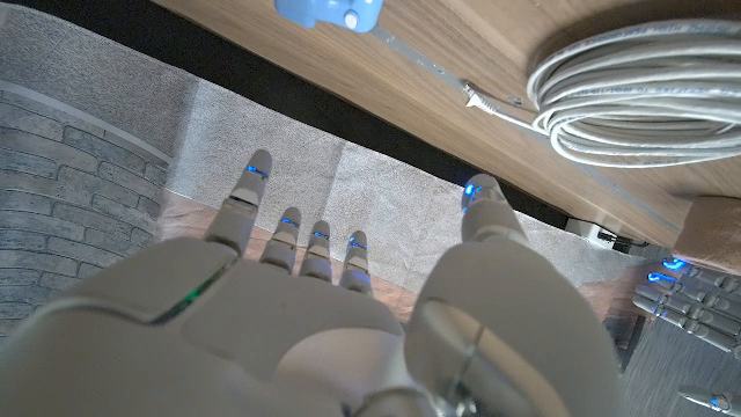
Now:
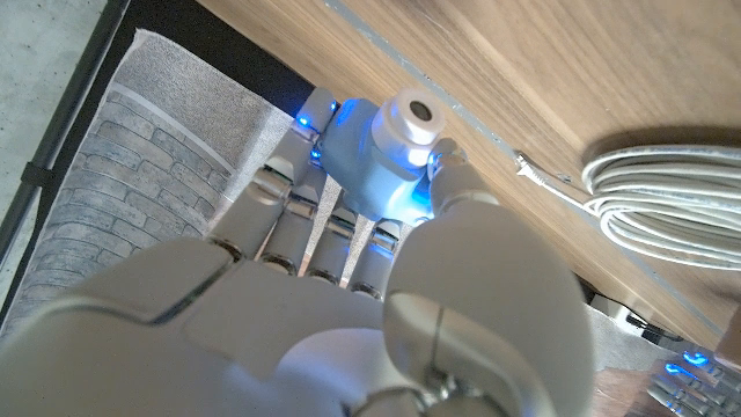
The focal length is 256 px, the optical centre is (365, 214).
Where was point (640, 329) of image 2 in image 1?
[611, 242]
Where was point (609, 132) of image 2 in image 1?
[545, 34]
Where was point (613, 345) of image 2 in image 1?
[587, 262]
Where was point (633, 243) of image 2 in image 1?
[588, 157]
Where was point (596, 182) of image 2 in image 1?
[541, 95]
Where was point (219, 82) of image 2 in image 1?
[128, 60]
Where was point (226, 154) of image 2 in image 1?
[158, 143]
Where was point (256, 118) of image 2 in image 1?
[182, 96]
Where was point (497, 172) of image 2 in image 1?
[451, 109]
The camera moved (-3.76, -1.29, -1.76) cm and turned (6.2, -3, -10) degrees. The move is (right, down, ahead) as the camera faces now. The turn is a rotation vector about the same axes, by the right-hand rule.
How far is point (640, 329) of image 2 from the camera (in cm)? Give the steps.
In image 1: (611, 242)
Lens distortion: small, but non-square pixels can throw off triangulation
Depth ≈ 74.9 cm
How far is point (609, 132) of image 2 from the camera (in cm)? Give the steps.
In image 1: (545, 34)
Lens distortion: small, but non-square pixels can throw off triangulation
Depth ≈ 19.5 cm
